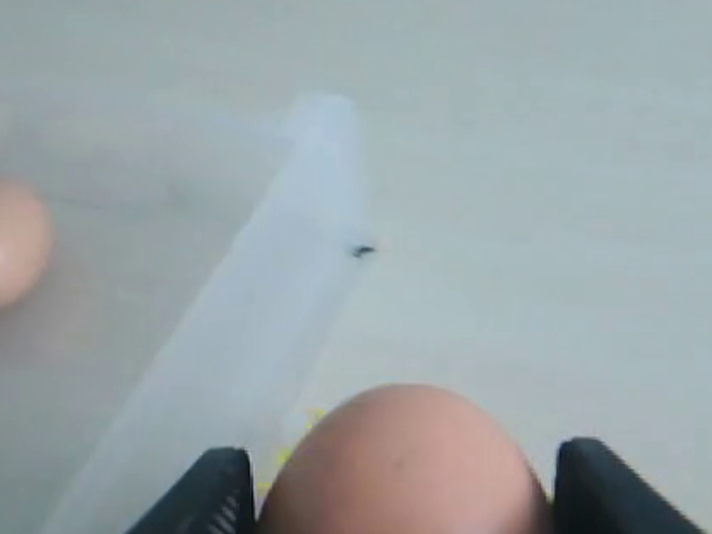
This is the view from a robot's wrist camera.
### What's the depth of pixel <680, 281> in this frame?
301 millimeters

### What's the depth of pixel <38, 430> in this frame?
302 millimeters

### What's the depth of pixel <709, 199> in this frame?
322 millimeters

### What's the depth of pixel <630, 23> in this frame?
395 millimeters

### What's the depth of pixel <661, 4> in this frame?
400 millimeters

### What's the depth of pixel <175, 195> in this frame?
350 millimeters

